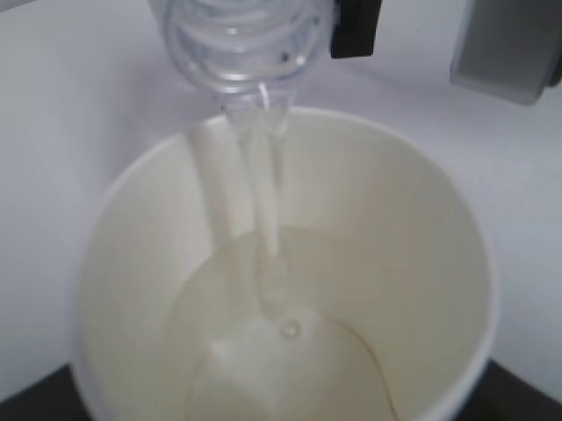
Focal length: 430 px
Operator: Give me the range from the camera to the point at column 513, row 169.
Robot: Maybe 24.9 centimetres.
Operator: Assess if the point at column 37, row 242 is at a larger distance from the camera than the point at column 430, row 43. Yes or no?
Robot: No
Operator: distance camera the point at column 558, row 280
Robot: It's roughly 20.4 centimetres from the lens.
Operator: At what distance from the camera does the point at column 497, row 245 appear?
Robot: Roughly 21.7 centimetres.
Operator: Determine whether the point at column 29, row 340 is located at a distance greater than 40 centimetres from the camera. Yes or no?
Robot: No
